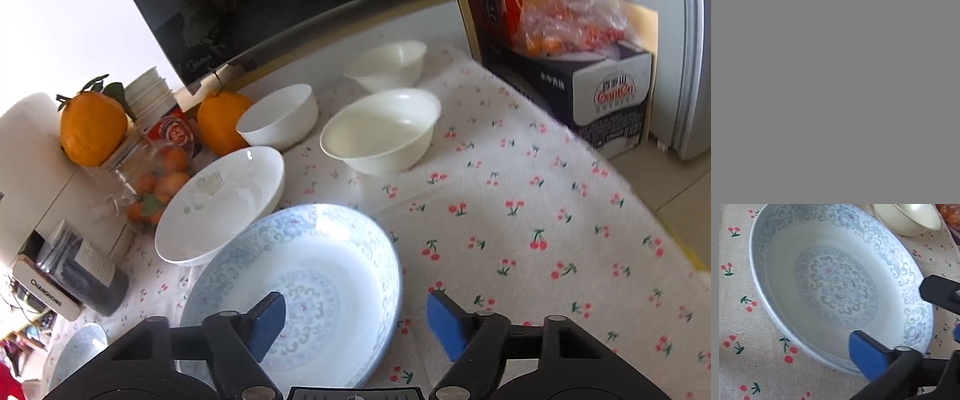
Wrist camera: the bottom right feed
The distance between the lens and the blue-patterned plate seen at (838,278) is 0.232 m.
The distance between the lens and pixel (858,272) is 0.251 m.
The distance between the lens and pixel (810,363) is 0.185 m.
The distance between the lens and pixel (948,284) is 0.148 m.
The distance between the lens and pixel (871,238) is 0.277 m.
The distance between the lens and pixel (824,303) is 0.210 m.
